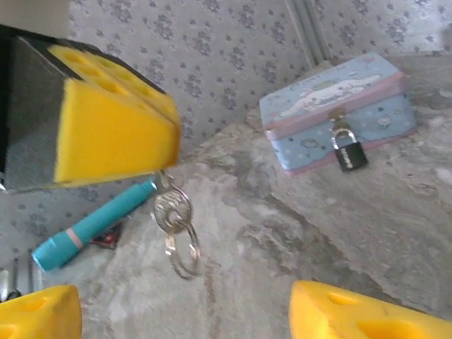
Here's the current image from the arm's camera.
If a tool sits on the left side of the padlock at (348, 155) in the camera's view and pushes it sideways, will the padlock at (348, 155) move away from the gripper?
Yes.
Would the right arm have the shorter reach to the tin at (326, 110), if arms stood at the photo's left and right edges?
Yes.
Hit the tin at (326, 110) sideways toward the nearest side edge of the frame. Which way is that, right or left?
Right.
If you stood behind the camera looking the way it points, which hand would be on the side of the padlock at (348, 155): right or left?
Right.
